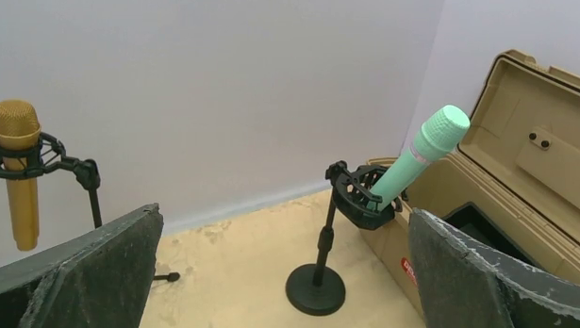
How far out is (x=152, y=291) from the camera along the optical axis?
71.3cm

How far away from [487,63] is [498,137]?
0.617ft

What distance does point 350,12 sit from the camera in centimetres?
81.7

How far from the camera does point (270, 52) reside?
76.9cm

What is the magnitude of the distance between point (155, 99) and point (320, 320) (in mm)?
473

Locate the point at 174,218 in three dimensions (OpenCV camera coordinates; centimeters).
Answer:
(-24.1, 11.2, 86.0)

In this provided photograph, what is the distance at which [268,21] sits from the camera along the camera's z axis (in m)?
0.734

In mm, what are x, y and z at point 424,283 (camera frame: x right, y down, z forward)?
(43, 38, 128)

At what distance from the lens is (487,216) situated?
0.780 metres

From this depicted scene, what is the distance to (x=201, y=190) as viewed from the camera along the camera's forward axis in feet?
2.822

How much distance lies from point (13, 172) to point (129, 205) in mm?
302

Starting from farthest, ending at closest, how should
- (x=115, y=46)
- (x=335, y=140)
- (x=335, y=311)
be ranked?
(x=335, y=140) > (x=335, y=311) > (x=115, y=46)

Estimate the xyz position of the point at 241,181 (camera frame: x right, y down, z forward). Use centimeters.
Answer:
(-10.6, 3.8, 90.7)

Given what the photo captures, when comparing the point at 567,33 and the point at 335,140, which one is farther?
the point at 335,140

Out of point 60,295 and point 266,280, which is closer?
point 60,295

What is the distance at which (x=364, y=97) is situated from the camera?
97.2cm

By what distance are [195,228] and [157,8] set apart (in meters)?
0.439

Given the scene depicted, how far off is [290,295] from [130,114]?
418 millimetres

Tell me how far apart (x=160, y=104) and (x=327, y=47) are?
35.5cm

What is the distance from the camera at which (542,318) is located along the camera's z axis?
66 mm

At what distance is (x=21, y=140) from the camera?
48.5 centimetres

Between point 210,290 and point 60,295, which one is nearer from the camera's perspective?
point 60,295

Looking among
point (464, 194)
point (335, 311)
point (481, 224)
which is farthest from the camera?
point (464, 194)
